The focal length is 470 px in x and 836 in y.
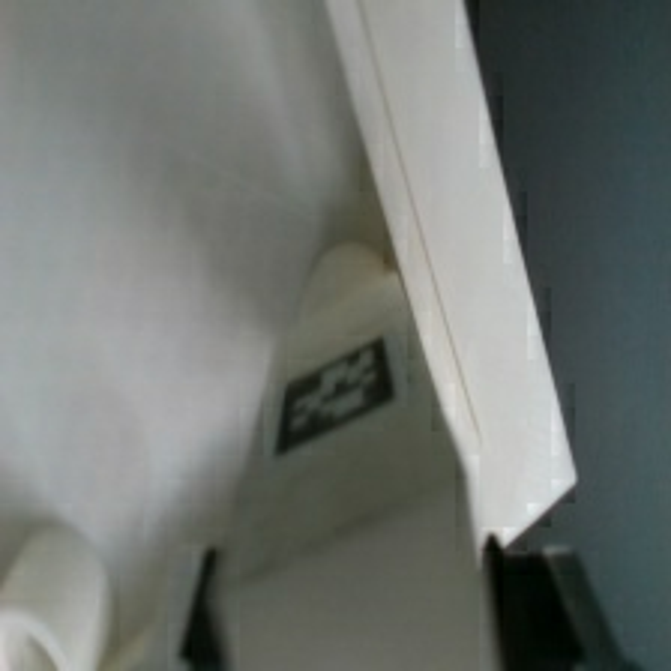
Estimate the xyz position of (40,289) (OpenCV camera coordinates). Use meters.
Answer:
(-0.093, -0.007, 0.148)

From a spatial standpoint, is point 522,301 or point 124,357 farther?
point 124,357

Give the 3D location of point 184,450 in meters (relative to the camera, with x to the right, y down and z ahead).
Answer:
(-0.052, 0.023, 0.159)

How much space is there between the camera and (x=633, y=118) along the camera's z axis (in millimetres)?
143

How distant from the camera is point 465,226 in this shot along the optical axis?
0.119 metres

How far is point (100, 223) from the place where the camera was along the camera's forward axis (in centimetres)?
14.4

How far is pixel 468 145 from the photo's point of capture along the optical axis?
0.377 ft

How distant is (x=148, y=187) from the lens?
142 mm

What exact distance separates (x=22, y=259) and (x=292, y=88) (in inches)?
3.48

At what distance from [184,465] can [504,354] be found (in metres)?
0.105

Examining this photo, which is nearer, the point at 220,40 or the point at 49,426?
the point at 220,40

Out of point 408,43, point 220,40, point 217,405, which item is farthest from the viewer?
point 217,405

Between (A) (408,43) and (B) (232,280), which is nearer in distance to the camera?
(A) (408,43)

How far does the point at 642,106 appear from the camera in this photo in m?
0.142

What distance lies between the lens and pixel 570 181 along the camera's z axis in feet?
0.479

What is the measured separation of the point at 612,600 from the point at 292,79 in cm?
15.5

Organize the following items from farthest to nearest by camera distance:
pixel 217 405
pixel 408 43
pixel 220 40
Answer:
pixel 217 405 > pixel 220 40 > pixel 408 43

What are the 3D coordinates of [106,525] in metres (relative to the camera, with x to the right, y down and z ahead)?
(-0.081, 0.038, 0.164)

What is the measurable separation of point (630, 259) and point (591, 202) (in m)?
0.018

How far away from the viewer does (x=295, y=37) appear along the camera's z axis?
134mm

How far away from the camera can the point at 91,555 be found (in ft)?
0.539

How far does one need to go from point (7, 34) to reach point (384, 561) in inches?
5.46

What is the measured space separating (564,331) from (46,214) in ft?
0.537
